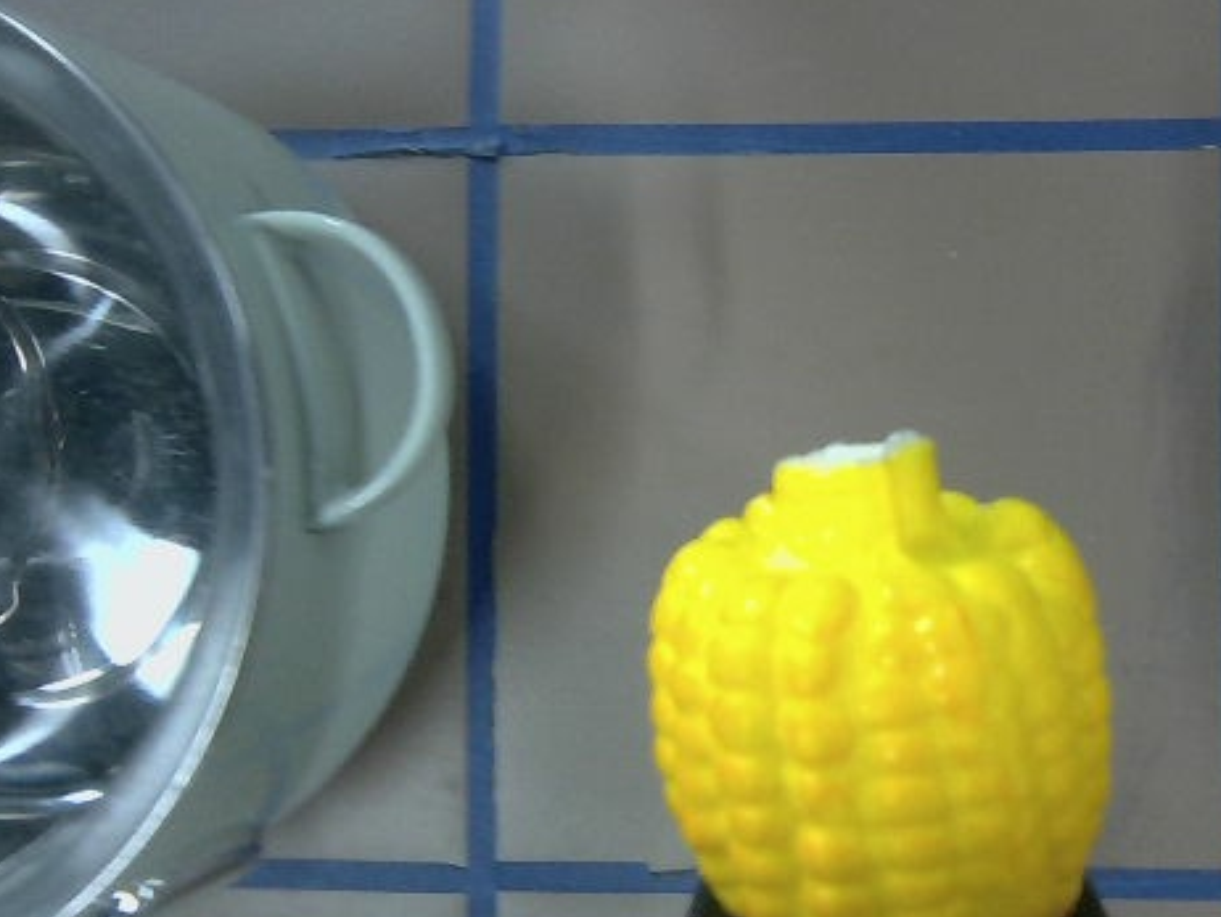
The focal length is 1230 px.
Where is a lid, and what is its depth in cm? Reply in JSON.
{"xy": [96, 400], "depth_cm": 34.7}
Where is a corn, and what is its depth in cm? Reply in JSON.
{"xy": [878, 651], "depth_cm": 11.6}
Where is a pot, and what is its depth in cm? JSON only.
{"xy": [196, 371], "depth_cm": 26.9}
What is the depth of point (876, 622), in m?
0.117
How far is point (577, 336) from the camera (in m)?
0.396
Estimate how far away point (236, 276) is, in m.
0.265
